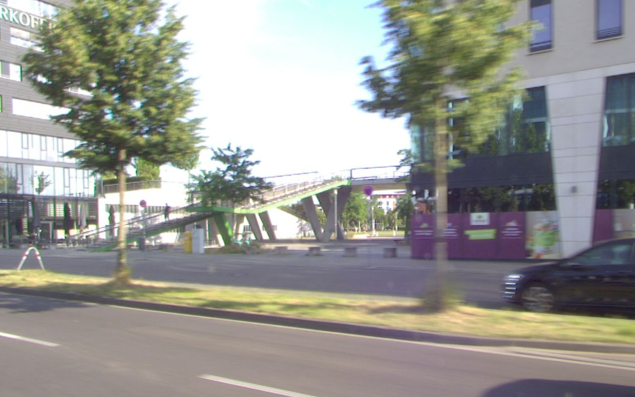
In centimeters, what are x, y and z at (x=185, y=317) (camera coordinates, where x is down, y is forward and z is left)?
(215, 999, 243)

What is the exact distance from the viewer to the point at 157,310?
11.2 meters

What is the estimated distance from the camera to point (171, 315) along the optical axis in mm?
10290

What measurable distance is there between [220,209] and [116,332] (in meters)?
33.7

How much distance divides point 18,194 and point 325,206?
32.2 m

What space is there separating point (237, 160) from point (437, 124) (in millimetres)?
26462

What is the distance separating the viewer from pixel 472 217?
22043 millimetres

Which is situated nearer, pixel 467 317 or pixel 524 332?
pixel 524 332

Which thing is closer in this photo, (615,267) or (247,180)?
(615,267)

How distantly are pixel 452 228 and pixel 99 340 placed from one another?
1735cm

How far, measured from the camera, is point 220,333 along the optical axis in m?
8.39

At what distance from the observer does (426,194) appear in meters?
23.5

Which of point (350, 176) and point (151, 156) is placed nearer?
point (151, 156)

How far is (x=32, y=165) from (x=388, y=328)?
57013 millimetres

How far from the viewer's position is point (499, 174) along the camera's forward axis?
21413 mm

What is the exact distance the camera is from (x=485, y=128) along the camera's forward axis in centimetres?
1017

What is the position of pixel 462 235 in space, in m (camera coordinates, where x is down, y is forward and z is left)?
(1.51, 22.32, -6.35)

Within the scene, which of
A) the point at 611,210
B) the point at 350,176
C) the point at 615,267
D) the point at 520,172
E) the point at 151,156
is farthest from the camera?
the point at 350,176

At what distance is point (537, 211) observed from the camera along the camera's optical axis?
20.4 m

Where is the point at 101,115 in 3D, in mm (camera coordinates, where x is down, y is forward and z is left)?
(-2262, 16075, 6167)

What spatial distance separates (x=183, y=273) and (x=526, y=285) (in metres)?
14.8

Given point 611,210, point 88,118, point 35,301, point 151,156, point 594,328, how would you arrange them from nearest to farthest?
point 594,328 → point 35,301 → point 151,156 → point 88,118 → point 611,210

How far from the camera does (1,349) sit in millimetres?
7433
